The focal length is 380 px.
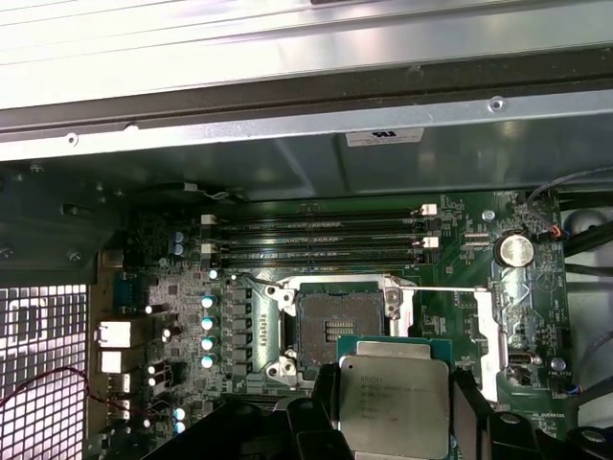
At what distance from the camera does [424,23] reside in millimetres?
287

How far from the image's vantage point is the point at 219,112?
4.94 inches

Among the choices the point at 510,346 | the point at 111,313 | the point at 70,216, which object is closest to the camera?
the point at 70,216

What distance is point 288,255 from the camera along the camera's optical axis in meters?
0.273

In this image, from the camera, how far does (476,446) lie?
0.346 feet

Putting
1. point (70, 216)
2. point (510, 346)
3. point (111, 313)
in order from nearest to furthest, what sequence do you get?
point (70, 216) < point (510, 346) < point (111, 313)

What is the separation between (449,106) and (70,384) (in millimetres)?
267

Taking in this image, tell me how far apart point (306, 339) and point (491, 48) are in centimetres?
25.0

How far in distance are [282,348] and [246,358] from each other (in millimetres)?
27

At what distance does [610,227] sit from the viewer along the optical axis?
0.788ft

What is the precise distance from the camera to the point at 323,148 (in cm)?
16.9

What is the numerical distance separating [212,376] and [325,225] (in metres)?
0.137

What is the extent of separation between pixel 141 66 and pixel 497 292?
1.093 feet

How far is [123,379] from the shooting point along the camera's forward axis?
27.1 centimetres

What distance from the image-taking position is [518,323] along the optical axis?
0.801 feet

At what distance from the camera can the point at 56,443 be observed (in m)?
0.227

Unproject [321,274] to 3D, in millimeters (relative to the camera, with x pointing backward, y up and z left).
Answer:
(-268, -26, -12)

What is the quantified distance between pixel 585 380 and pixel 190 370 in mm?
267

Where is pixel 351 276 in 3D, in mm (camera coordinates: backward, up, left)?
(-263, -27, -33)

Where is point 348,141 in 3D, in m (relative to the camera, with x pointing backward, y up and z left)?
(-0.160, 0.041, -0.018)

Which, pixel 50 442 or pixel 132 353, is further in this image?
pixel 132 353

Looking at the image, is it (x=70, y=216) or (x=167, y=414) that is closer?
(x=70, y=216)

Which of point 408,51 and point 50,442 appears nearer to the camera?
point 50,442
